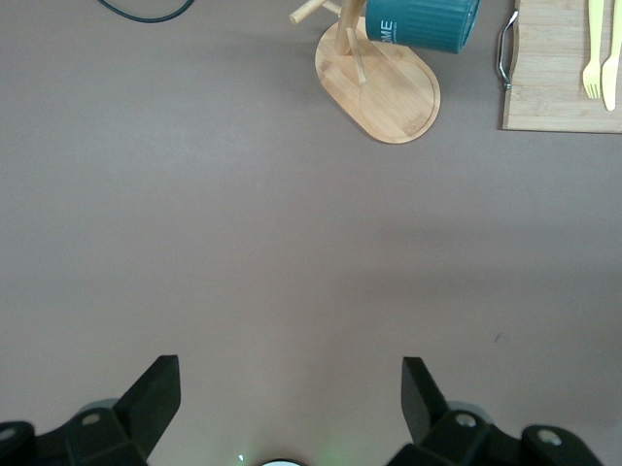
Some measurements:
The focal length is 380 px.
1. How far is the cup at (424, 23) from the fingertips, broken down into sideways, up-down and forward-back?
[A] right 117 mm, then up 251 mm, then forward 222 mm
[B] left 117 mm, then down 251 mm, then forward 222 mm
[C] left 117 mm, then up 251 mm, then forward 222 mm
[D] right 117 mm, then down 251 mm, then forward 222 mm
[A] right 117 mm, then up 251 mm, then forward 222 mm
